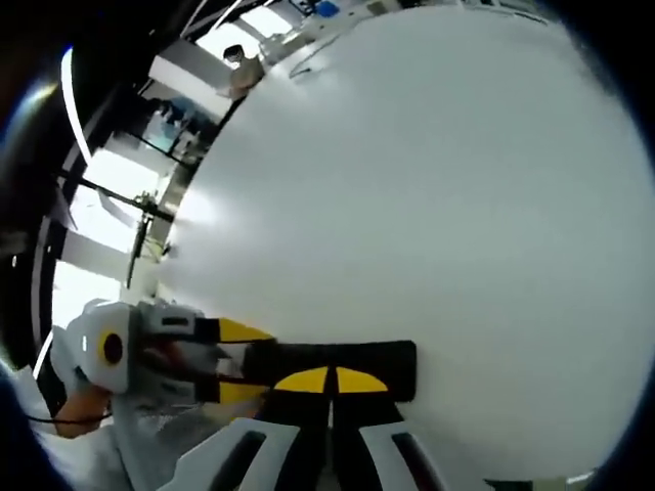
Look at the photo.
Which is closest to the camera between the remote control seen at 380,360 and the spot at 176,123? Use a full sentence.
Of the two, the remote control seen at 380,360 and the spot at 176,123, the one nearest the camera is the remote control seen at 380,360.
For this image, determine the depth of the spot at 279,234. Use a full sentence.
Along the camera's viewing axis, the spot at 279,234 is 22 centimeters out.
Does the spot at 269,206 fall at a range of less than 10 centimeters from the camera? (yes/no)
no
